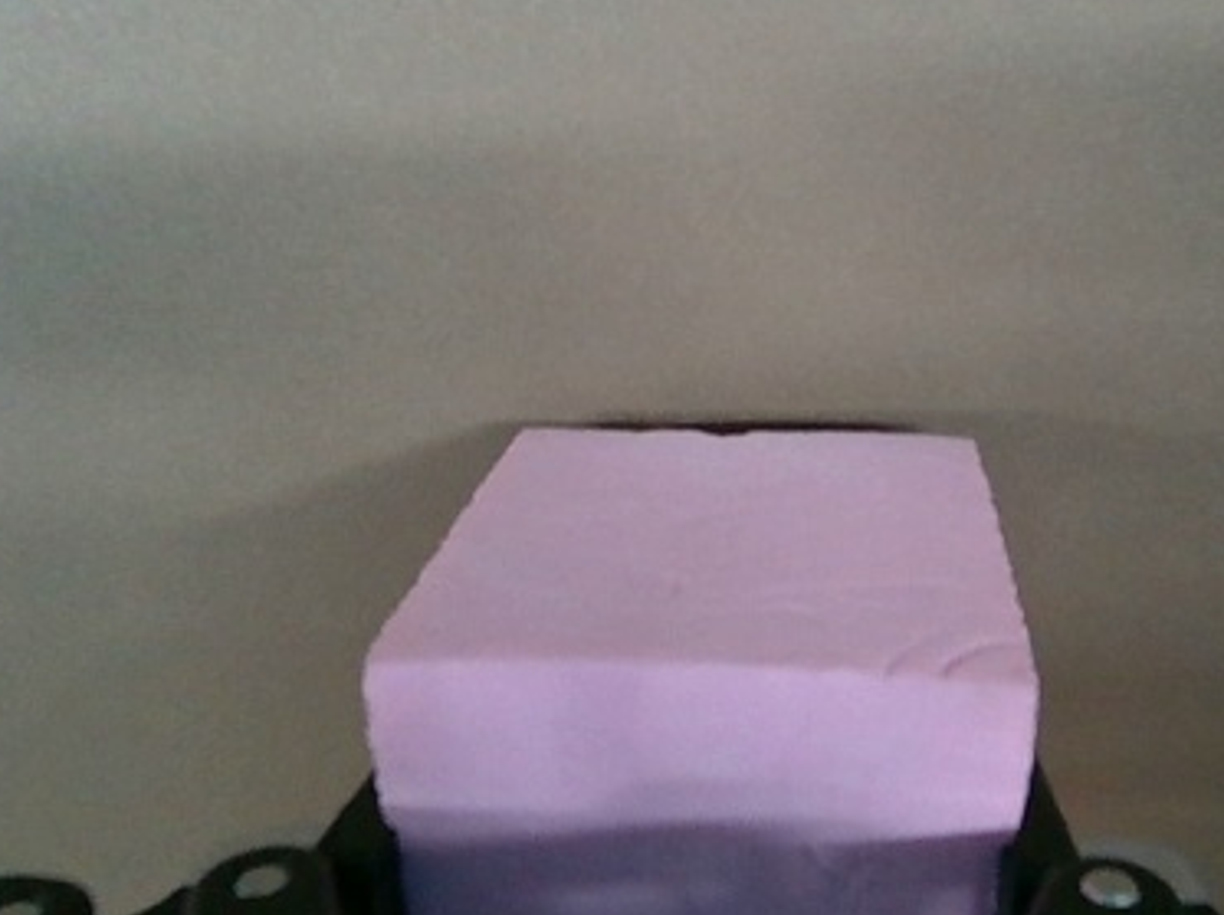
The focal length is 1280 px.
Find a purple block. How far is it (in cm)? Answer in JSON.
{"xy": [707, 690], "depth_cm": 11.5}
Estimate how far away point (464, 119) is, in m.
0.166
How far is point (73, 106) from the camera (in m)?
0.163
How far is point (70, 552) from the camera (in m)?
0.180
